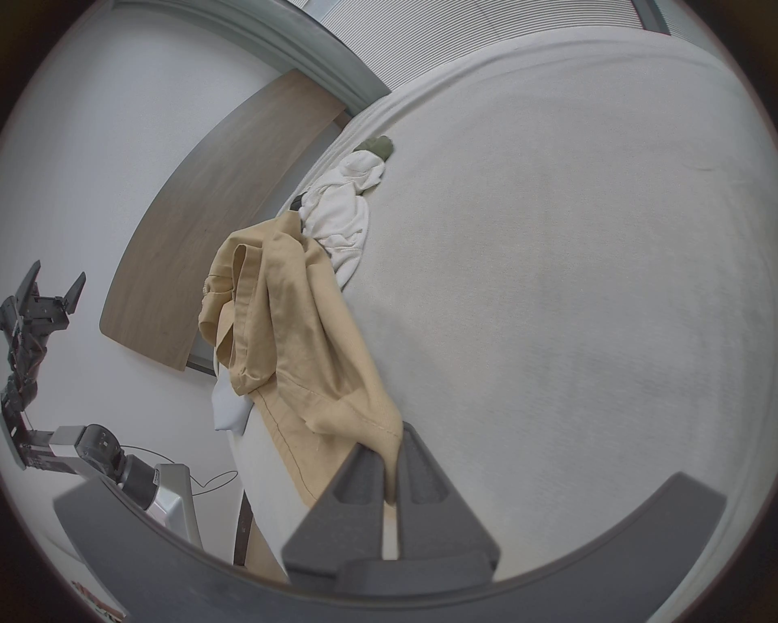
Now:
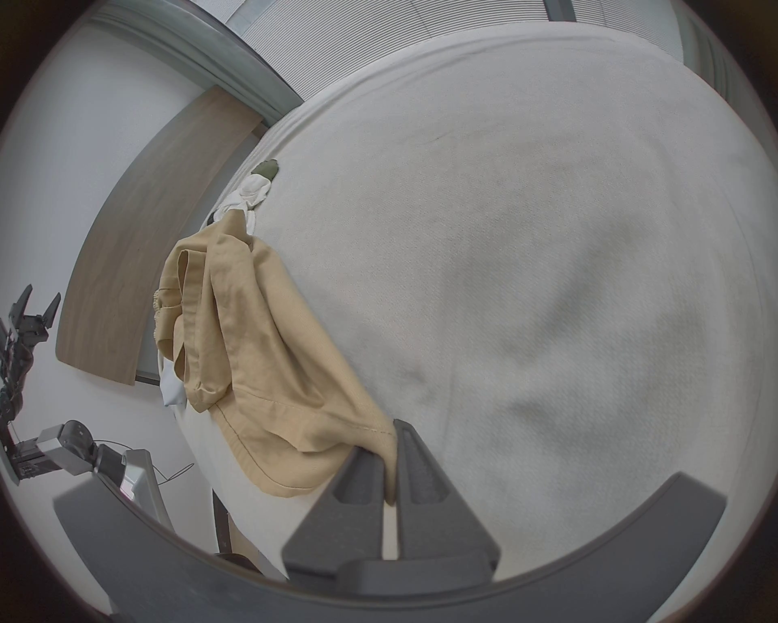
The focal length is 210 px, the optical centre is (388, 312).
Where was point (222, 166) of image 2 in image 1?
[303, 152]
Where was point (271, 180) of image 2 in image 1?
[385, 161]
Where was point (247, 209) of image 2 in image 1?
[354, 195]
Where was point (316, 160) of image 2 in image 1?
[477, 138]
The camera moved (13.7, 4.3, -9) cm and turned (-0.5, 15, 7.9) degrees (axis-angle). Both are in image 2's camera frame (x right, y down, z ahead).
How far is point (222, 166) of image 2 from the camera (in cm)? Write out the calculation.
In image 1: (303, 152)
Lens distortion: too large to triangulate
Depth by eye ~ 72.9 cm
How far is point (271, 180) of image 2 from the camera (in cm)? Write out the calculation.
In image 1: (385, 161)
Lens distortion: too large to triangulate
Depth by eye ~ 37.5 cm
